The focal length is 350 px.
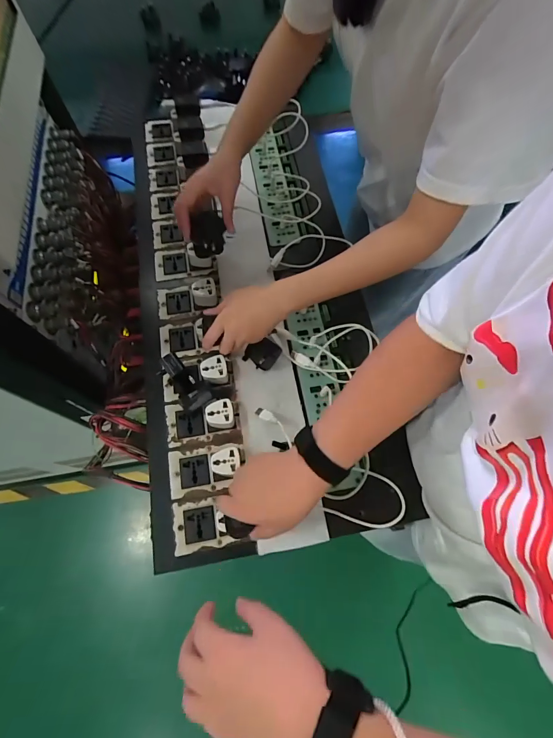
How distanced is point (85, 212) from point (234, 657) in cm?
74.6

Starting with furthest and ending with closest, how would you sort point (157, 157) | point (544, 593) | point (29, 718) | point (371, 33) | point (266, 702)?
1. point (29, 718)
2. point (157, 157)
3. point (371, 33)
4. point (266, 702)
5. point (544, 593)

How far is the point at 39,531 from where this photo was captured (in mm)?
1315

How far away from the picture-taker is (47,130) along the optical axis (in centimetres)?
67.5

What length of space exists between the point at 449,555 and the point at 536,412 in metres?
0.275

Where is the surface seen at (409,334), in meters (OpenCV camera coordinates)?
(0.141, -0.037, 0.368)

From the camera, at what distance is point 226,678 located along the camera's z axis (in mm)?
253

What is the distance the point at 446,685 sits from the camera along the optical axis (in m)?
0.653

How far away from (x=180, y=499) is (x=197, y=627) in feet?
0.620

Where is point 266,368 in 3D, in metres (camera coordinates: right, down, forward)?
(-0.016, 0.000, 0.539)

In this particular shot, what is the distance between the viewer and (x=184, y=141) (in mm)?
697

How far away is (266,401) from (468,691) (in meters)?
0.662

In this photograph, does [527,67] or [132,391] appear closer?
[527,67]

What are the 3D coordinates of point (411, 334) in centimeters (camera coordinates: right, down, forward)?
(14.3, -3.7, 36.8)

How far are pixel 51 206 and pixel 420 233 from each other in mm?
635

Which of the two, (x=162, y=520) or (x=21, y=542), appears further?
(x=21, y=542)

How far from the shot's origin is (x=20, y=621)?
1.172m

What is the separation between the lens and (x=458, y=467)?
0.357 m

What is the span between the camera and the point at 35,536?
130.4 cm

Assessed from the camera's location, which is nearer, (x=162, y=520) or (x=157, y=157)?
(x=162, y=520)

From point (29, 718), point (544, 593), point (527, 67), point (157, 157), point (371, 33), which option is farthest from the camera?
point (29, 718)

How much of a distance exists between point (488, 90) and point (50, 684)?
1692 millimetres

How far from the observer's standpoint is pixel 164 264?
0.627 m
